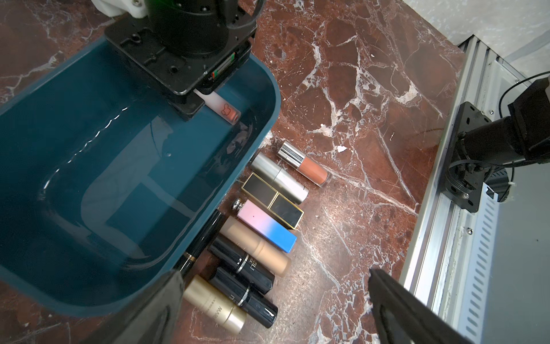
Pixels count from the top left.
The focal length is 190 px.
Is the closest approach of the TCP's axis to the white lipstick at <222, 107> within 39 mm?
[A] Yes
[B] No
[B]
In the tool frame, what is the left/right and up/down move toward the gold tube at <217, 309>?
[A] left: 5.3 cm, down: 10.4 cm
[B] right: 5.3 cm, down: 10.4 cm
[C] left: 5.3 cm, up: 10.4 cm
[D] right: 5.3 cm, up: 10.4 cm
[A]
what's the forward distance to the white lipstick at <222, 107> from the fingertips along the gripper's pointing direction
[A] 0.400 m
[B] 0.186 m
[B]
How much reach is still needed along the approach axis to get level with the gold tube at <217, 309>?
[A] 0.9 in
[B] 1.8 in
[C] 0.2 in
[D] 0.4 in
[B]
